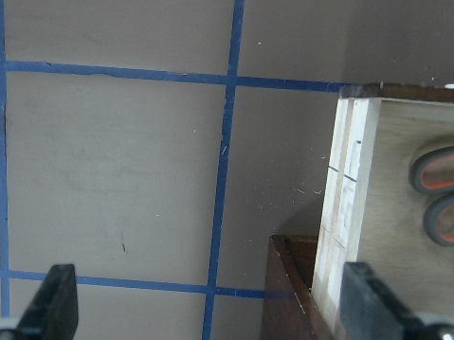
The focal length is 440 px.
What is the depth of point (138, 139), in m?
0.472
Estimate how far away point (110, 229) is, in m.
0.496
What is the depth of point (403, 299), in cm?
35.8
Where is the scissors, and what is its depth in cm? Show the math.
Position in the image: (442, 172)
Endpoints: (441, 148), (441, 244)
Span in pixels = 244 - 148 = 96 px
Actual span ≈ 7.6 cm
Distance from the camera = focal length × actual span / span in pixels = 440 × 7.6 / 96 = 34.8 cm
